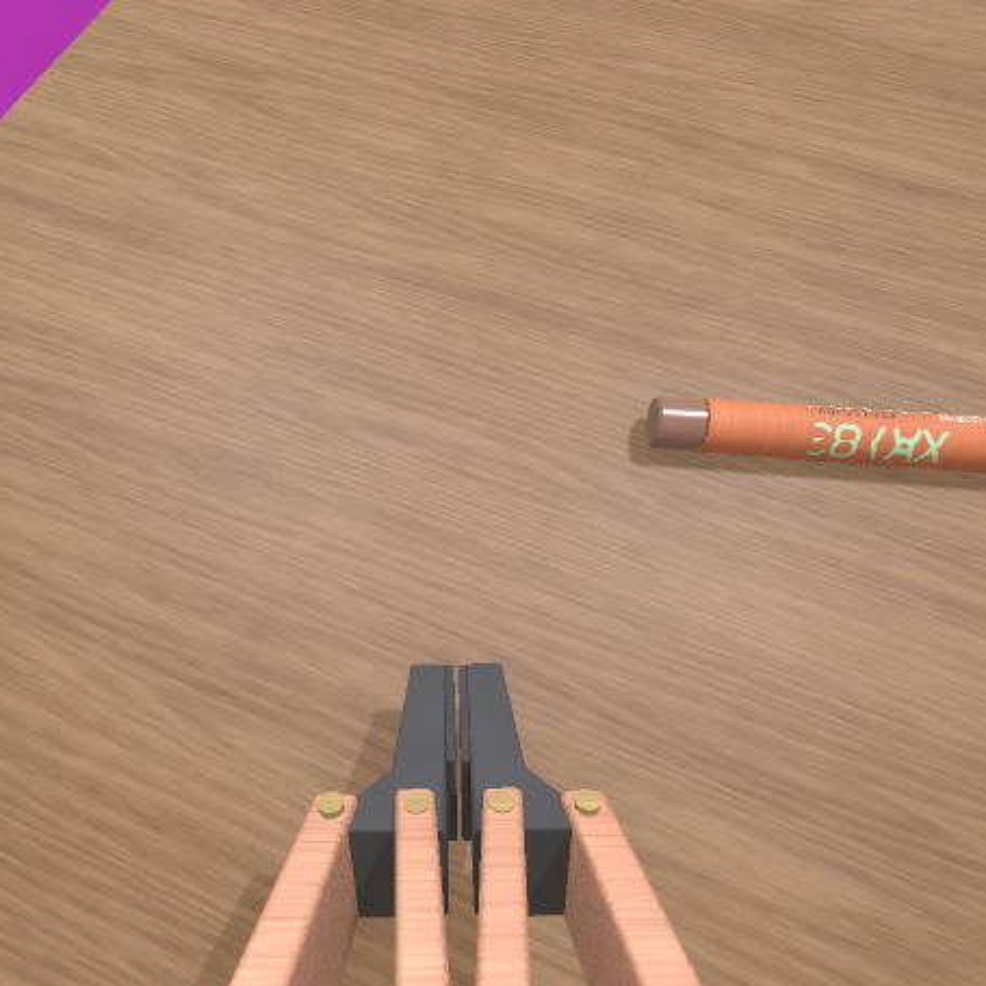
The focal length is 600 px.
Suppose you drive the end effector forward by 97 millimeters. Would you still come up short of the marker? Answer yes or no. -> no
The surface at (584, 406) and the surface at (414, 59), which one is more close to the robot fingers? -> Go with the surface at (584, 406).
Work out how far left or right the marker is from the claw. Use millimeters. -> 122 millimeters right, more or less.
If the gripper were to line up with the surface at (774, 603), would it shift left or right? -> Right!
